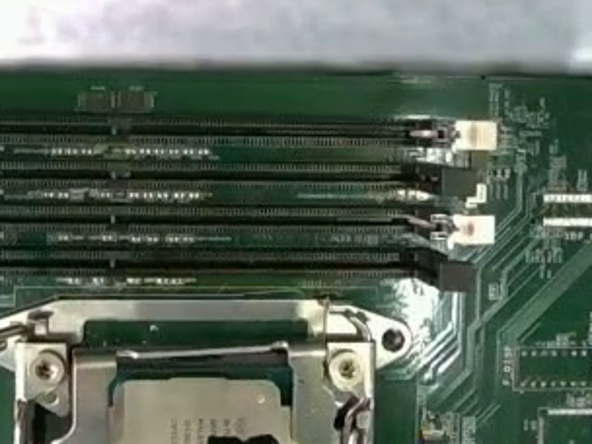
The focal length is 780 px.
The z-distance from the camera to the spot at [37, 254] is 17.3cm.
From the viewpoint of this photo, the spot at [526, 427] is 20.2cm away.
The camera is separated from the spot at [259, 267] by 18.3cm.
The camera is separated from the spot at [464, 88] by 18.8cm.
